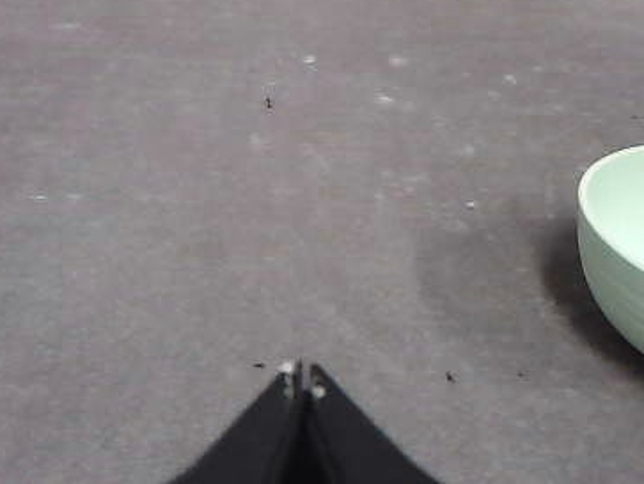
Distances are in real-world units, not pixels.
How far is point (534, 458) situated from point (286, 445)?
20.2 cm

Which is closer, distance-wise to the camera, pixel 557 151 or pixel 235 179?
pixel 235 179

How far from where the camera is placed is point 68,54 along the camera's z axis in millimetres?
575

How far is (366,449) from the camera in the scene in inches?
3.93

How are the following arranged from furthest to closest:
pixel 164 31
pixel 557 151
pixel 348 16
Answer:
pixel 348 16, pixel 164 31, pixel 557 151

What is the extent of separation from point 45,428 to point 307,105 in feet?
0.98

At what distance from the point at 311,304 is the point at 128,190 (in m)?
0.13

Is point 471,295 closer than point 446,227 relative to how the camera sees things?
Yes

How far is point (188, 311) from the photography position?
341mm

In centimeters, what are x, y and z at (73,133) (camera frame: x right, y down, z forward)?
(-14.6, -6.4, 47.1)

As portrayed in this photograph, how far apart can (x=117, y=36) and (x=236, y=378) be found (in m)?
0.39

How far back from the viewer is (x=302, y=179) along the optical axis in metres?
0.44

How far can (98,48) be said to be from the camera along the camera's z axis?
58.5 cm

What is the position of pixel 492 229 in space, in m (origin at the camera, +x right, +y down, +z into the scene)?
(0.086, -0.006, 0.410)

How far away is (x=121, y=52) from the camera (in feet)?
1.92

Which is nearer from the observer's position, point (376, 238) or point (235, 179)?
point (376, 238)

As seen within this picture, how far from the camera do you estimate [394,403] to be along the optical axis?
0.30 m

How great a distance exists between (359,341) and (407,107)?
0.789 ft

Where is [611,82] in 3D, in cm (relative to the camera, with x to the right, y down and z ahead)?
(20.8, -11.5, 58.5)

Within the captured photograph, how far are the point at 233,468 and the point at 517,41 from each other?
60.8 centimetres

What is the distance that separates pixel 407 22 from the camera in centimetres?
67.3

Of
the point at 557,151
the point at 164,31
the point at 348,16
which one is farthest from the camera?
the point at 348,16

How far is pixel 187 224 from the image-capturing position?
1.301 ft
